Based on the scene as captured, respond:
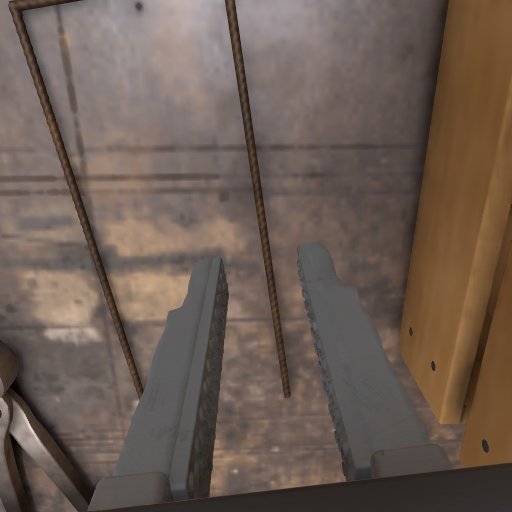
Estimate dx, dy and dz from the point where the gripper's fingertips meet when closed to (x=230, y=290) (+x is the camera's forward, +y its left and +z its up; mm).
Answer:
(61, 16, -13)

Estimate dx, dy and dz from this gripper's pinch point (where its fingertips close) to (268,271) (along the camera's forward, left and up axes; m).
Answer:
(0.053, -0.004, -0.003)

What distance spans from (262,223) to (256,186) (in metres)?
0.019

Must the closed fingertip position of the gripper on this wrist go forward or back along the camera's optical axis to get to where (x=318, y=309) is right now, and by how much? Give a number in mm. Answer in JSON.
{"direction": "back", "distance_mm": 49}

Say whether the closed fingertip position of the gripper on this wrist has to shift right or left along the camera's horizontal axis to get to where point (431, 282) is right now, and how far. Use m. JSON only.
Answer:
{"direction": "right", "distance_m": 0.072}

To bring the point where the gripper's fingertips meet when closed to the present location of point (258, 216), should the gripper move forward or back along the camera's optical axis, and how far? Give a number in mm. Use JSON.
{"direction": "forward", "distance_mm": 42}

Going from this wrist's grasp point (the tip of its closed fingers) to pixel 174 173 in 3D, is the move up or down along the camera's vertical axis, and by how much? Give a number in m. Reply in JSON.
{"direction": "up", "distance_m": 0.045}

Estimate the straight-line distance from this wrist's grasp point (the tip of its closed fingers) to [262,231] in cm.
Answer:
4.8

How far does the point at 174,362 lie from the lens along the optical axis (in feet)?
0.346

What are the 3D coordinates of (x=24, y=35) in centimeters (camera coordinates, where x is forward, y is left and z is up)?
(17.6, 9.5, 9.1)

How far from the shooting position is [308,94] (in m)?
0.191

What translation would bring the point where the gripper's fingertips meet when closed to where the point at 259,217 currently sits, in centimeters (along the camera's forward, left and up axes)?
(4.2, 0.1, 2.4)

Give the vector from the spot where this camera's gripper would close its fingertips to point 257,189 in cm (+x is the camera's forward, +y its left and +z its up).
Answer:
(3.6, 0.2, 3.7)

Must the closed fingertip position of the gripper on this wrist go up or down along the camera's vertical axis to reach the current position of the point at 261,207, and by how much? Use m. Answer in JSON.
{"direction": "up", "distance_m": 0.029}

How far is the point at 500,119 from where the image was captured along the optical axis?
131 millimetres

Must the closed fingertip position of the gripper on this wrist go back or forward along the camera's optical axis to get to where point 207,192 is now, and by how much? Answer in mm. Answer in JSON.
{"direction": "forward", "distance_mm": 40}

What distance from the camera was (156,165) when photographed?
20.2 cm

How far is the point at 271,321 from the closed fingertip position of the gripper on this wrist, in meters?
0.076
